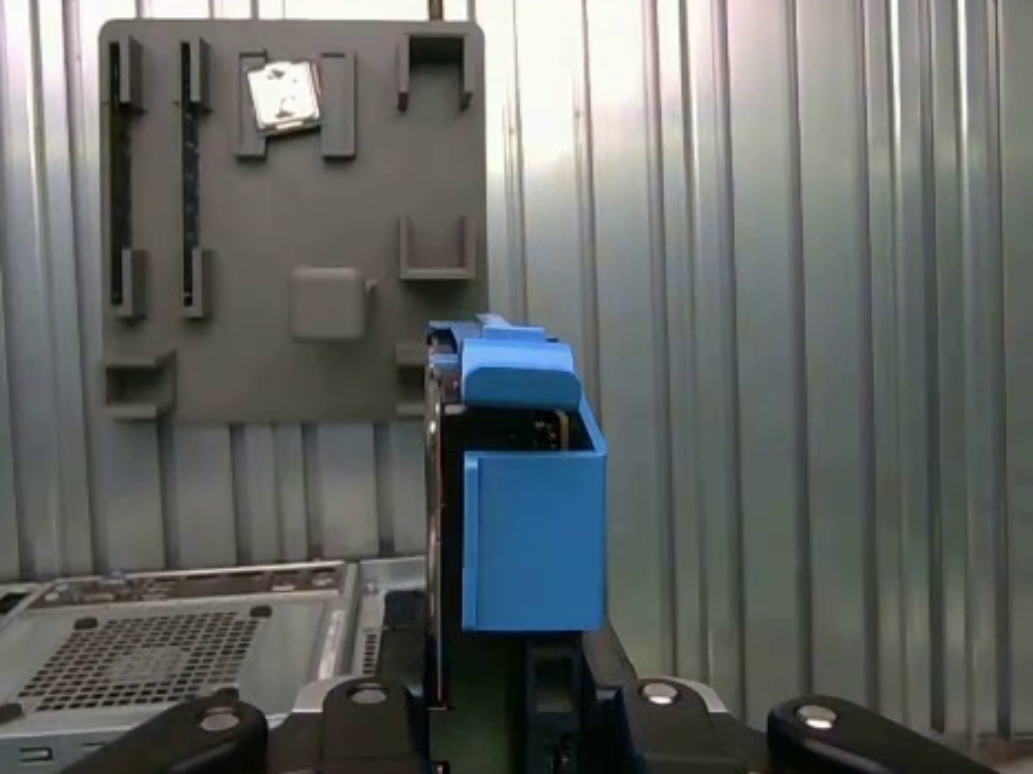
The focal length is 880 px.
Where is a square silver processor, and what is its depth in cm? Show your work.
Position in the image: (286, 85)
Opposite edges: (281, 60), (289, 130)
Apparent span = sqrt((289 - 281)**2 + (130 - 60)**2) = 70 px
True span ~ 3.7 cm
Distance = focal length * true span / apparent span = 880 * 3.7 / 70 = 46.5 cm
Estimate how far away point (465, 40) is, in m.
0.46
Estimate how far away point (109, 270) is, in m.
0.45
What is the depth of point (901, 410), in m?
0.50
